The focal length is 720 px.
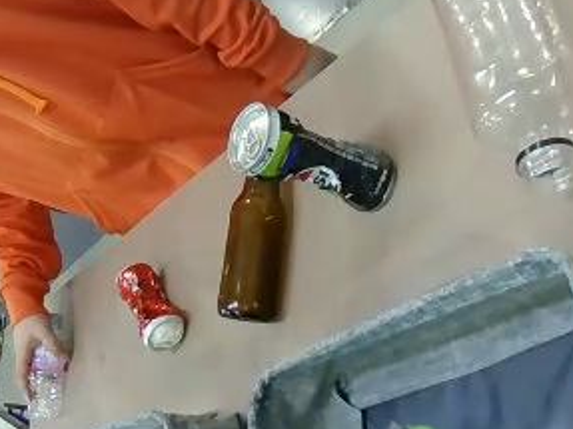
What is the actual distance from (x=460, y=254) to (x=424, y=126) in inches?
4.60

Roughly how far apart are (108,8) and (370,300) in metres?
0.462

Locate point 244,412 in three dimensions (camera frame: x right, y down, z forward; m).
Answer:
(-0.038, 0.192, 0.678)

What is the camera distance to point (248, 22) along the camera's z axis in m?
0.827

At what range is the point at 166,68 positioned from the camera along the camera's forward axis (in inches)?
32.94

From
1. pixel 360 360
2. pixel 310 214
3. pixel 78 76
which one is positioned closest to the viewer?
pixel 360 360

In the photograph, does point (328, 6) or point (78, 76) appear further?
point (328, 6)

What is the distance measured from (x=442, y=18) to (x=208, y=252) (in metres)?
0.388

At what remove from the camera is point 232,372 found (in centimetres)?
71.3

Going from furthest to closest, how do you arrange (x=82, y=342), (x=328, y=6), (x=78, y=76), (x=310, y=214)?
(x=328, y=6)
(x=82, y=342)
(x=78, y=76)
(x=310, y=214)

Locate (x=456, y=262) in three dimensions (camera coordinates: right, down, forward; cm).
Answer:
(12.5, 3.4, 51.8)

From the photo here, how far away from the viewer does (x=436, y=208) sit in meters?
0.545

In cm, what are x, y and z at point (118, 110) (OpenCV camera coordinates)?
(-19.6, -12.4, 82.5)

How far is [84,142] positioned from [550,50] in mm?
574

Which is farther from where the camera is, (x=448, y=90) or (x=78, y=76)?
(x=78, y=76)

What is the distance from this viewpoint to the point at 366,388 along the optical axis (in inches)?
21.20

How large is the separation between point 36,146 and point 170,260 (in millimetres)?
222

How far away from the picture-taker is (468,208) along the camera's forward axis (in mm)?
519

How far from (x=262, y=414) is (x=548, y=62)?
330 mm

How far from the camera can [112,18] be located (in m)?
0.798

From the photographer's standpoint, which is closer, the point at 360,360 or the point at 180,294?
the point at 360,360

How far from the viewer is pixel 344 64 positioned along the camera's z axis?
26.77 inches

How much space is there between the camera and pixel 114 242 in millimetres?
1035
